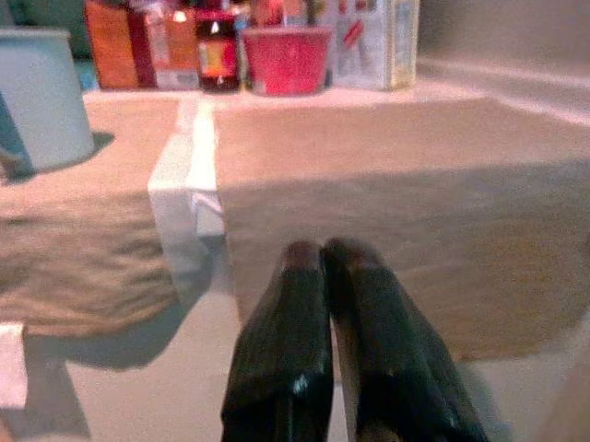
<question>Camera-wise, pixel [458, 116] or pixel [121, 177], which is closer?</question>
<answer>pixel [121, 177]</answer>
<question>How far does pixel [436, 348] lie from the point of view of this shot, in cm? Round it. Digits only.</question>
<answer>6</answer>
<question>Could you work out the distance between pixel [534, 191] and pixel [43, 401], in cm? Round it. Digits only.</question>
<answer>42</answer>
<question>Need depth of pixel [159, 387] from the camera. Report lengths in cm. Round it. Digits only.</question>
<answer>32</answer>
